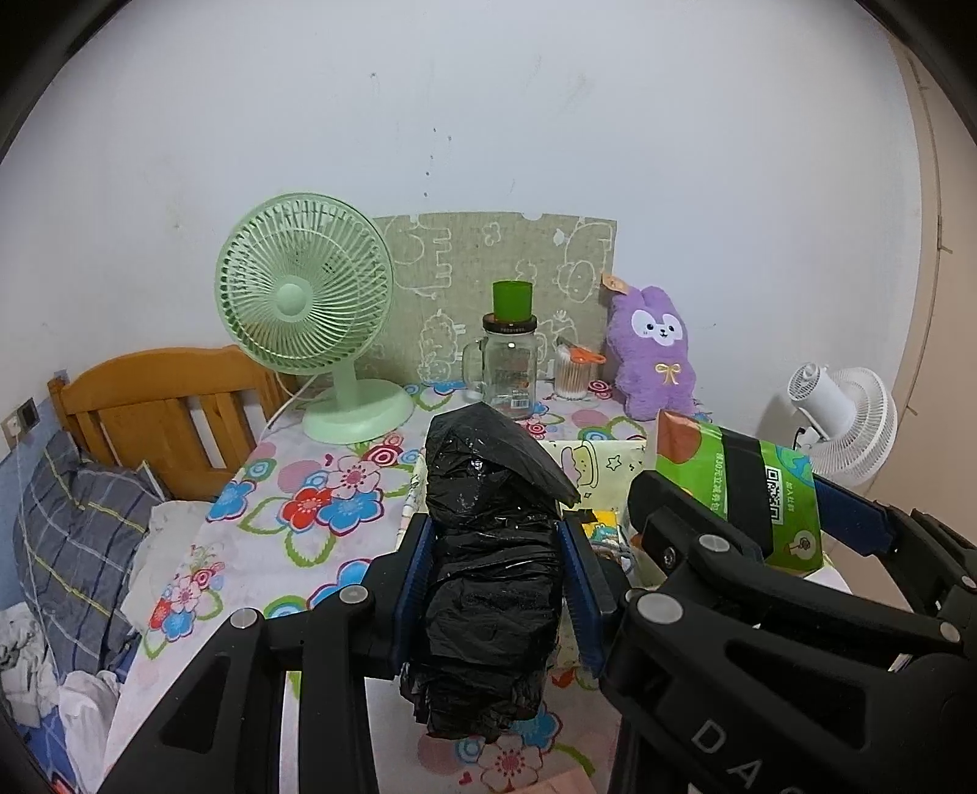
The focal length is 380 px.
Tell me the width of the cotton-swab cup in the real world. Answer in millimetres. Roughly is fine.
Probably around 67 mm.
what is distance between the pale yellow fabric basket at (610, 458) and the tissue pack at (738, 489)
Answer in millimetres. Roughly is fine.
Estimated: 201 mm.
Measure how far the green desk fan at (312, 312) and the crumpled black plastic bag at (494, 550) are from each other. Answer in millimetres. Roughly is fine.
Looks like 348 mm.
